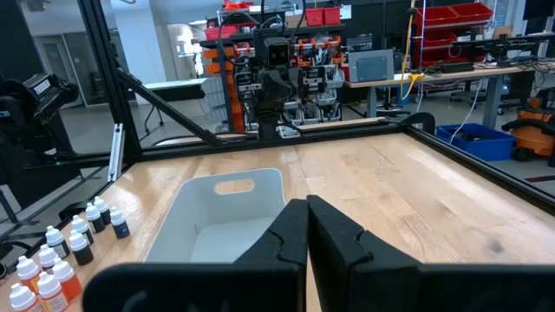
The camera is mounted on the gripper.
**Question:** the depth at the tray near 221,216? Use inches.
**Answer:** Roughly 16.8 inches from the viewpoint.

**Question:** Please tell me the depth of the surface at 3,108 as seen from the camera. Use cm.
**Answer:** The camera is 61.2 centimeters from the surface at 3,108.

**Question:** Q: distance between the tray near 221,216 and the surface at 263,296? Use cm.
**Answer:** It comes to 40.5 centimeters.

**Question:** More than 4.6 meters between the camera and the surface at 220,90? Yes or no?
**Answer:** no

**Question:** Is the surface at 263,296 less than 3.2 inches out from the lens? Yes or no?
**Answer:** yes

